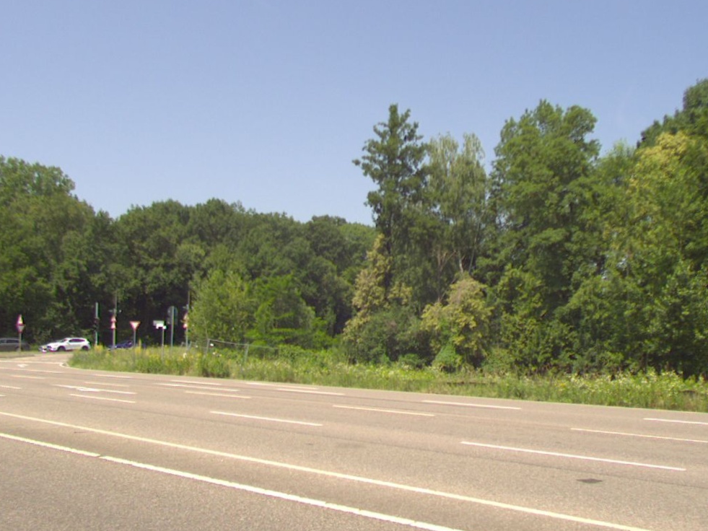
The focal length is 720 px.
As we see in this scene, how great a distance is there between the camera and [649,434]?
487 inches

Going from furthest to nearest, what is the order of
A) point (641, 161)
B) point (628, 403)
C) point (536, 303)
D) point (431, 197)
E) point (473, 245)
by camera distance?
1. point (473, 245)
2. point (431, 197)
3. point (536, 303)
4. point (641, 161)
5. point (628, 403)

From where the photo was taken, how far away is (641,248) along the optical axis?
145 ft

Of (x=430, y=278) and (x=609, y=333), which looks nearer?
(x=609, y=333)

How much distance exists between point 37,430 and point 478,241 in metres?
60.3

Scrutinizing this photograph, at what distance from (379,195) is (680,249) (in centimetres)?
2506

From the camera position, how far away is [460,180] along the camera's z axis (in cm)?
6559

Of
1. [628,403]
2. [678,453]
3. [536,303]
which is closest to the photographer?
[678,453]

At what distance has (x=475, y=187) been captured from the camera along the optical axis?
70761 mm

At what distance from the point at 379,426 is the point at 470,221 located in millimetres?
59115

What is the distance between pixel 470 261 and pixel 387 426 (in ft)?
187

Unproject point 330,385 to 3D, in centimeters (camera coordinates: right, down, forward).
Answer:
(-88, 448, 2732)

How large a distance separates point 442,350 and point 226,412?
3813 cm

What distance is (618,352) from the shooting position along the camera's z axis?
4683cm

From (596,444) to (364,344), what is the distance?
1732 inches

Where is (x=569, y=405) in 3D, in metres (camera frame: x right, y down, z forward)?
(6.13, 3.87, 20.22)

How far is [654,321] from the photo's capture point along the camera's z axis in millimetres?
45615

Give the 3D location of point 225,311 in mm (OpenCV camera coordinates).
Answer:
(-10359, 3642, 58194)

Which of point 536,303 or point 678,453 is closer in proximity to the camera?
point 678,453

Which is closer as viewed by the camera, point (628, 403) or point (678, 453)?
point (678, 453)

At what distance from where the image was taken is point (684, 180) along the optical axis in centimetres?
4546

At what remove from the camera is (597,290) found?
46.4m

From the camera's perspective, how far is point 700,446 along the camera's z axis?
1077 cm
